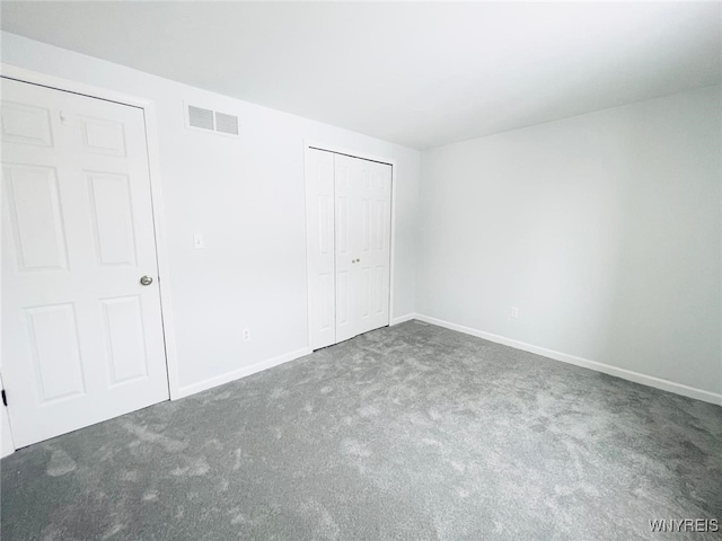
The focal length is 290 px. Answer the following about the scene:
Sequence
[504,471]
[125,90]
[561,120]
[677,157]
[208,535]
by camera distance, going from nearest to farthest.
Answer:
1. [208,535]
2. [504,471]
3. [125,90]
4. [677,157]
5. [561,120]

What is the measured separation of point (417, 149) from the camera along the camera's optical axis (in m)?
4.04

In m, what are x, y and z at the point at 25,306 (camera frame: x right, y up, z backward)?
(-2.01, -0.21, -1.75)

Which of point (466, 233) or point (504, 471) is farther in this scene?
point (466, 233)

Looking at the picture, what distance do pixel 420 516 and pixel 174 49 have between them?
9.42 feet

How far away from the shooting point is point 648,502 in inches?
57.5

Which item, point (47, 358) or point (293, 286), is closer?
point (47, 358)

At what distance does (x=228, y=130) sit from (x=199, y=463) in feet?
7.81

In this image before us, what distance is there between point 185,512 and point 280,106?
2.86 meters

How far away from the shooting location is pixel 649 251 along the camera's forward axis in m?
2.48

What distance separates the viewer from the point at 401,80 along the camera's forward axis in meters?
2.09

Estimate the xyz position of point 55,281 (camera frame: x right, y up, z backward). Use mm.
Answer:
(-1916, -67, -1835)

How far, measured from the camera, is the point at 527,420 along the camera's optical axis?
209 centimetres

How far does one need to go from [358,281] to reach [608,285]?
8.19 feet

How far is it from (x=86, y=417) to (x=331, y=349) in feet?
6.59

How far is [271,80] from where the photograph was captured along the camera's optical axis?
2.11 meters

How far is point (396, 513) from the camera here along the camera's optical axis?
1.41 meters

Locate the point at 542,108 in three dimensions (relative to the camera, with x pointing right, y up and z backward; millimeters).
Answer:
(1599, 1429, -2580)

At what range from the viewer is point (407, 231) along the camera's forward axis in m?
4.13

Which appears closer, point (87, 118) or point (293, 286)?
point (87, 118)

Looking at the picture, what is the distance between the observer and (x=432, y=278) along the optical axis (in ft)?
13.6

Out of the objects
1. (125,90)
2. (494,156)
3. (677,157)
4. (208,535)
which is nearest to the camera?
(208,535)

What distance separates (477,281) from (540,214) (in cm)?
102
